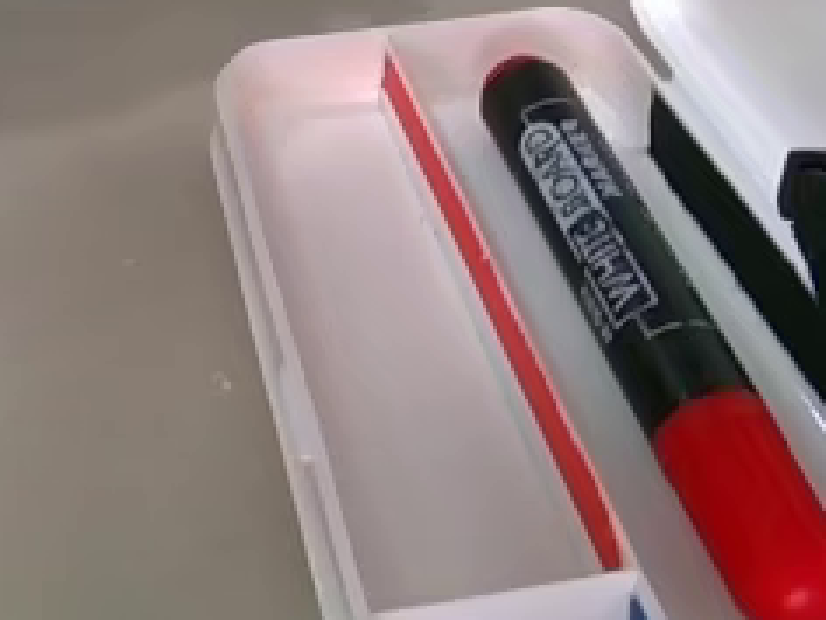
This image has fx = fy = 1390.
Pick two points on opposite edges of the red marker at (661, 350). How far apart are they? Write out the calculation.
Actual span ≈ 1.8 cm
Endpoints: (616, 376), (711, 322)
Span in the image = √((711 − 616)² + (376 − 322)²) = 109 px
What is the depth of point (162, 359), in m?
0.26
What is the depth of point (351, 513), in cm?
22.3
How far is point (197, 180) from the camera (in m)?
0.31
